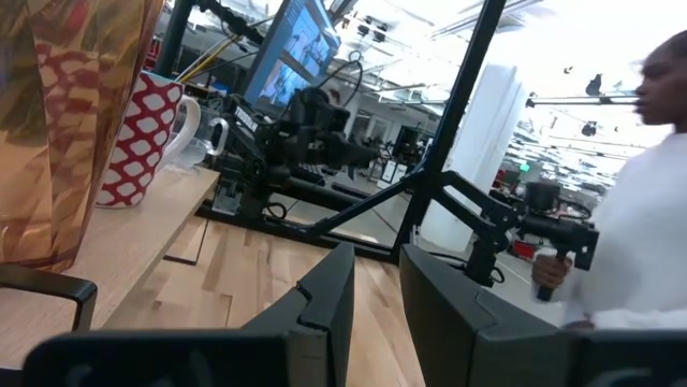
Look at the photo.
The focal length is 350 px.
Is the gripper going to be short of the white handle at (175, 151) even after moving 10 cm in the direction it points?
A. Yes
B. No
A
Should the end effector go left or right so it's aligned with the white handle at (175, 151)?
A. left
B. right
A
